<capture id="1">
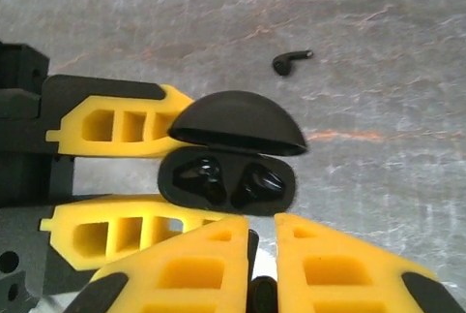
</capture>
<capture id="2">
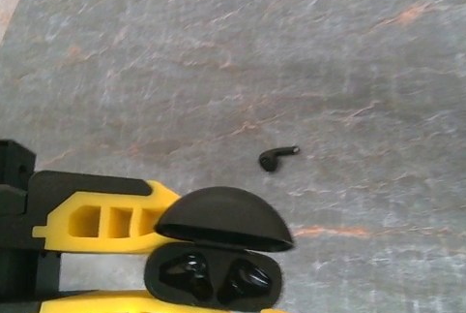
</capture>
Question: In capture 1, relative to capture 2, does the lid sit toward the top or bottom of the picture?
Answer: top

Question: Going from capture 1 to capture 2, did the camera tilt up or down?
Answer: up

